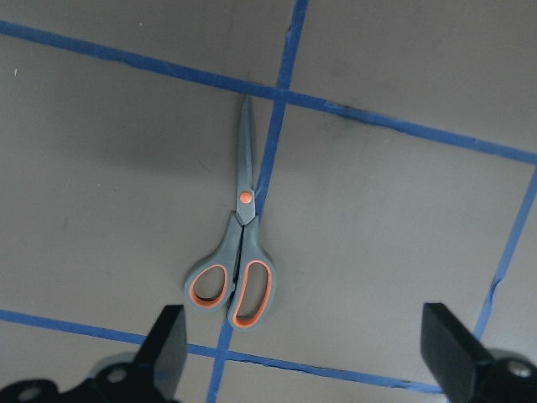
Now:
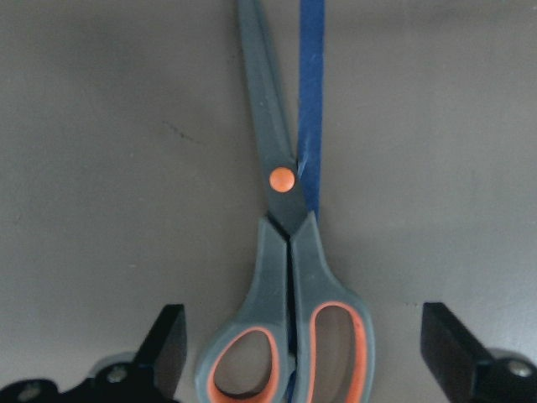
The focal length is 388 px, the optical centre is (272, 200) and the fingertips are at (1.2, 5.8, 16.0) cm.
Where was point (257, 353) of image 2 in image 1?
[217, 279]
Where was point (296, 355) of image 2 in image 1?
[236, 283]
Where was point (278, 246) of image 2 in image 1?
[237, 228]
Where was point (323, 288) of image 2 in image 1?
[255, 252]
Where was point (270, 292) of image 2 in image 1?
[229, 249]
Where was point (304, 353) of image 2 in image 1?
[240, 283]
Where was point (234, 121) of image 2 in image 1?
[228, 165]
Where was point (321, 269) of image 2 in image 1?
[256, 243]
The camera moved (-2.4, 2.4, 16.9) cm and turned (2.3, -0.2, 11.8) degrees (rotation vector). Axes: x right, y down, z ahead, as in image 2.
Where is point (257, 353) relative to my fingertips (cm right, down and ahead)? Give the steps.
Match in image 1: (217, 279)
Lens distortion: small
Corrected for the turn = (217, 279) rotated by (-2.3, 0.2, -11.8) degrees = (237, 305)
Shift in y = 305 − 353 = -48 px
Pixels from centre = 305 − 200 = 105 px
Depth = (focal length × move down − pixels from centre × move ahead) / shift = (388 × 2.4 − 105 × 16.9) / (-48) = (931.2 − 1774.5) / (-48) = -843.3 / (-48) = 17.6 cm
Right of the camera = (x − centre x) × depth / focal length = (257 − 272) × 17.6 / 388 = -0.7 cm
Down from the camera = (y − centre y) × depth / focal length = (353 − 200) × 17.6 / 388 = 6.9 cm
From the fingertips = (right, down, depth) − fingertips = (-0.7, 6.9, 17.6) − (1.2, 5.8, 16.0) = (-1.9, 1.1, 1.6) cm
If I closed now, would that point be between the fingertips? maybe
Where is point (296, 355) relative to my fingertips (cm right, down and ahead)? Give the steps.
Match in image 1: (236, 283)
Lens distortion: small
Corrected for the turn = (236, 283) rotated by (-2.3, 0.2, -11.8) degrees = (257, 305)
Shift in y = 305 − 355 = -50 px
Pixels from centre = 305 − 200 = 105 px
Depth = (focal length × move down − pixels from centre × move ahead) / shift = (388 × 2.4 − 105 × 16.9) / (-50) = (931.2 − 1774.5) / (-50) = -843.3 / (-50) = 16.9 cm
Right of the camera = (x − centre x) × depth / focal length = (296 − 272) × 16.9 / 388 = 1.0 cm
Down from the camera = (y − centre y) × depth / focal length = (355 − 200) × 16.9 / 388 = 6.8 cm
From the fingertips = (right, down, depth) − fingertips = (1.0, 6.8, 16.9) − (1.2, 5.8, 16.0) = (-0.2, 1.0, 0.9) cm
If I closed now, would that point be between the fingertips? maybe
